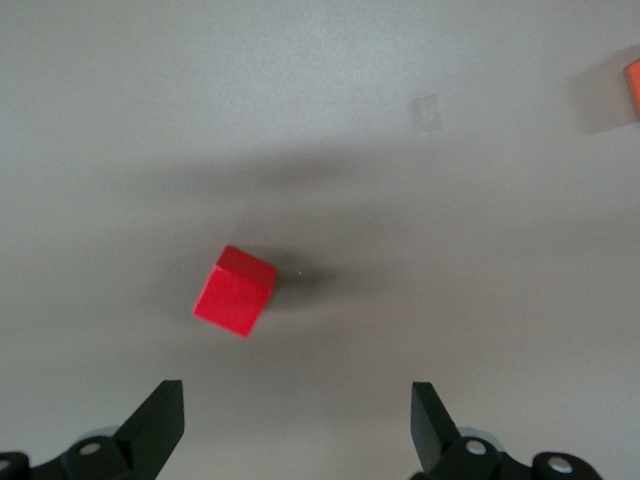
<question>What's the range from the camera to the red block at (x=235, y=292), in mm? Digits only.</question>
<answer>306</answer>
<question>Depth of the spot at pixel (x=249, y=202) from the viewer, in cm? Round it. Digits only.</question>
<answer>34</answer>
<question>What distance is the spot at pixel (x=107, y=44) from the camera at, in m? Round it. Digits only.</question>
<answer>0.29</answer>
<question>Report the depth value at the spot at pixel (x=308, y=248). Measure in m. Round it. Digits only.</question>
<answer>0.35</answer>
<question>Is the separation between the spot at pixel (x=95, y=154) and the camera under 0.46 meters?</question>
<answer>Yes</answer>
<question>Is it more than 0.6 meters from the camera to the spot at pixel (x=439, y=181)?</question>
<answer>No</answer>
